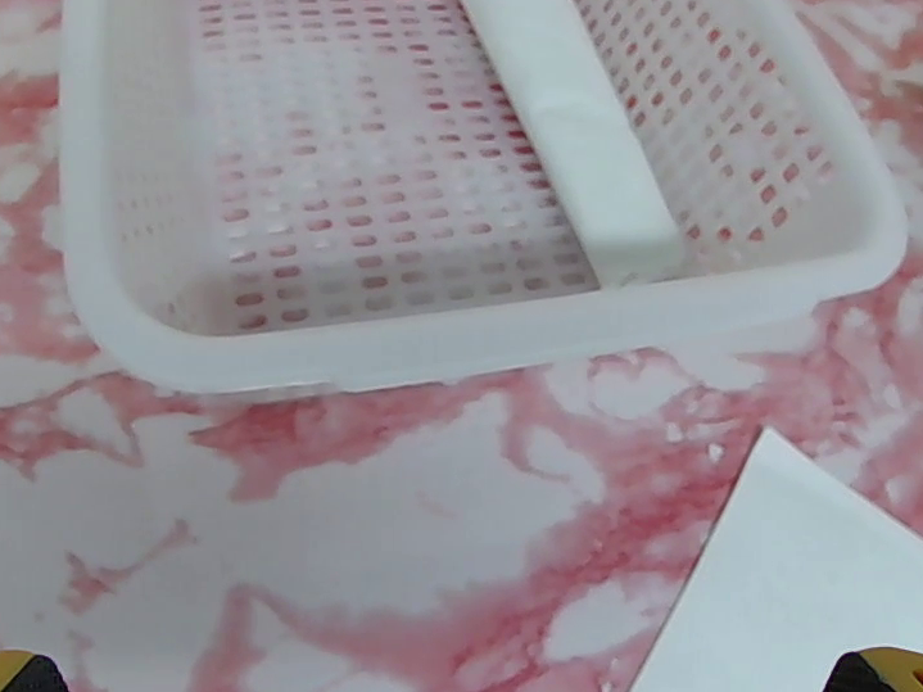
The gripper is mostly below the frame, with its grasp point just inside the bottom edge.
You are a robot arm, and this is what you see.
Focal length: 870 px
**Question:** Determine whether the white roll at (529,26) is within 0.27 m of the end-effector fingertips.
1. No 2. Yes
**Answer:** 1.

